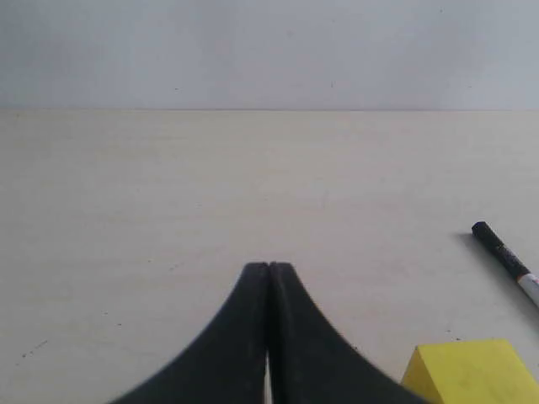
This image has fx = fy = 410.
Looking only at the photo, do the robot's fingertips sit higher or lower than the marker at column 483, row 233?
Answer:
lower
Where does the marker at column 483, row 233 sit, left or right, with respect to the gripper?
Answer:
right
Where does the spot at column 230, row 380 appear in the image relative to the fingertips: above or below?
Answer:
below
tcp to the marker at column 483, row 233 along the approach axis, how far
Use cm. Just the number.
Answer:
27.3
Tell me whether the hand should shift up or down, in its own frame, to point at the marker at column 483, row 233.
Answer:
down
